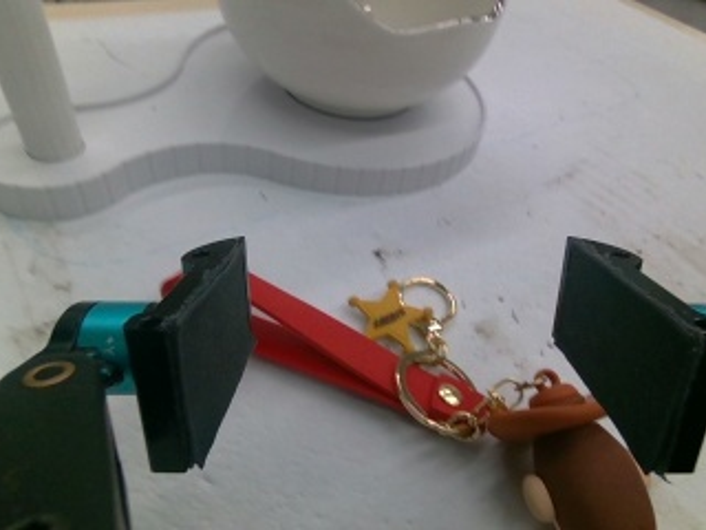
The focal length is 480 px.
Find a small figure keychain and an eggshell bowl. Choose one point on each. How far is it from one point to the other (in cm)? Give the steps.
Small figure keychain: at (583, 489), depth ≈ 12.4 cm
Eggshell bowl: at (362, 58), depth ≈ 19.6 cm
Difference in the image plane ≈ 15.5 cm
Depth difference = 19.6 − 12.4 = 7.2 cm
Straight-line distance = √(difference in the image plane² + depth difference²) = √(15.5² + 7.2²) = 17.1 cm
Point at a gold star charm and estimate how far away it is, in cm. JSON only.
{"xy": [391, 316], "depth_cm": 17.4}
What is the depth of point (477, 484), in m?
0.140
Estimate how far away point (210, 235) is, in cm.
19.1
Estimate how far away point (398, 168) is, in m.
0.224
